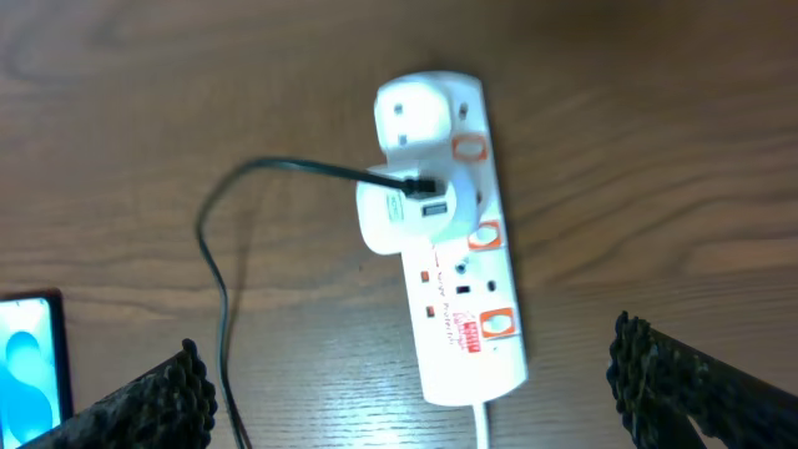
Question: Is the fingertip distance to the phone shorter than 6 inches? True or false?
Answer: false

